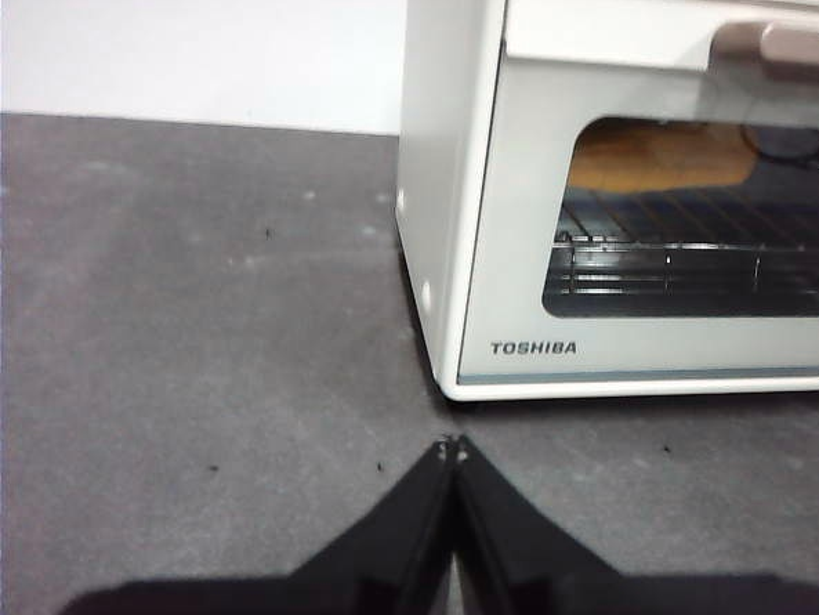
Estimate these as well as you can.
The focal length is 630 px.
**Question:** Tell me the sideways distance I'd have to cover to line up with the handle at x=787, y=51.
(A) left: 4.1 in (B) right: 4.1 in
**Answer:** (B) right: 4.1 in

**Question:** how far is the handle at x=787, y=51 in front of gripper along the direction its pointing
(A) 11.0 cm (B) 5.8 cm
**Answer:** (A) 11.0 cm

